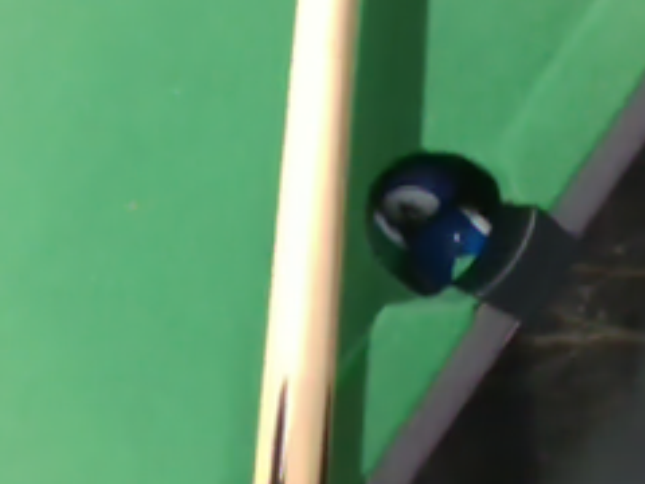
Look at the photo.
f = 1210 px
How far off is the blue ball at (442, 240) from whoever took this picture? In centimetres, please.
about 30.7 centimetres
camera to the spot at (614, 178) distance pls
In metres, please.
about 0.279 metres
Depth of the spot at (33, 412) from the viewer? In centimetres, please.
about 29.2 centimetres
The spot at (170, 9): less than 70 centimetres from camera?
yep
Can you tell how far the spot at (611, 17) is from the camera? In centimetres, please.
about 28.0 centimetres
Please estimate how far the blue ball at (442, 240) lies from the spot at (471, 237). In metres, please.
about 0.008 metres
